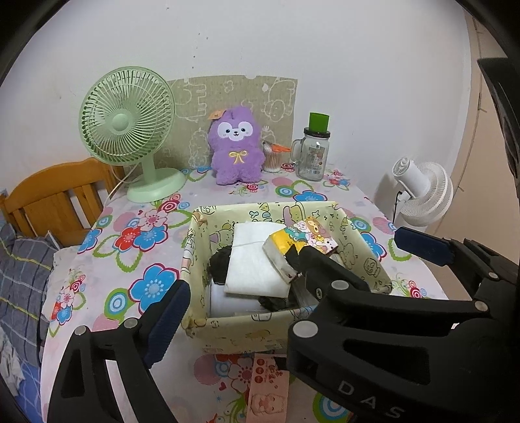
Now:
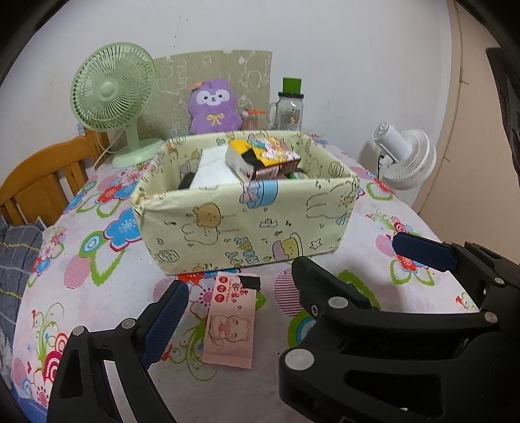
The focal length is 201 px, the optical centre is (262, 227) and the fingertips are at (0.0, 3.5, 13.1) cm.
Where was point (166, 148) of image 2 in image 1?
[196, 223]
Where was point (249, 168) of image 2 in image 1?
[292, 271]
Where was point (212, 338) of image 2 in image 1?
[253, 411]
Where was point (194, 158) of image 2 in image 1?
[224, 229]
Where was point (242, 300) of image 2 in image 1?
[278, 380]
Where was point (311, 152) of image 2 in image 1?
[347, 235]
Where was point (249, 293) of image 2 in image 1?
[283, 374]
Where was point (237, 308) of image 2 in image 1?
[274, 387]
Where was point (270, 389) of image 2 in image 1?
out of view
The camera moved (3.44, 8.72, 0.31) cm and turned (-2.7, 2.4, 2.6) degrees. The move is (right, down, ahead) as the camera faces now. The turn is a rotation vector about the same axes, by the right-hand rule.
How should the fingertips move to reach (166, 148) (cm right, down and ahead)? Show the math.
Match in image 1: (196, 223)
Lens distortion: too large to triangulate
Depth ≈ 21.9 cm
Right of the camera ≈ -12.1 cm
Down from the camera ≈ -9.9 cm
Offset = (right, down, depth) - fingertips = (-12.1, -9.9, 21.9) - (0.0, 3.5, 13.1) = (-12.1, -13.4, 8.8) cm
Between the fingers? no
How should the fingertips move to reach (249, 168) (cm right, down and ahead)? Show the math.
Match in image 1: (292, 271)
Lens distortion: small
Without the rotation = (292, 271) rotated by (2.7, -2.4, -2.6) degrees = (285, 260)
Disparity in y = 260 - 168 = 92 px
Pixels from centre = 260 - 227 = 33 px
Depth = (focal length * move down - pixels from centre * move ahead) / disparity = (201 * 8.72 - 33 * 0.31) / 92 = (1752.72 - 10.23) / 92 = 1742.49 / 92 = 18.9 cm
Right of the camera ≈ -1.3 cm
Down from the camera ≈ -5.7 cm
Offset = (right, down, depth) - fingertips = (-1.3, -5.7, 18.9) - (0.0, 3.5, 13.1) = (-1.3, -9.2, 5.8) cm
Between the fingers? no
